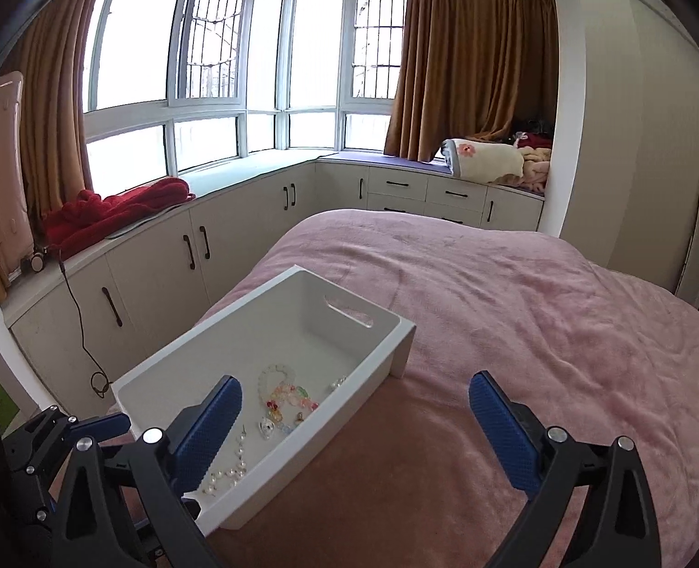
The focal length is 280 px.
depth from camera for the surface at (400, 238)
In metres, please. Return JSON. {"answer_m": 0.671}
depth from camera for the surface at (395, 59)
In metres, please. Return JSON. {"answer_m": 1.789}
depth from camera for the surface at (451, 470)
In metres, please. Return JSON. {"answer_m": 0.241}
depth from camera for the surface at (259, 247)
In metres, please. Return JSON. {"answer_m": 1.307}
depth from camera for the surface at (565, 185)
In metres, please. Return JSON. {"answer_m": 1.055}
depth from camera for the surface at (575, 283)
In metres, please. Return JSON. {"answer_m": 0.468}
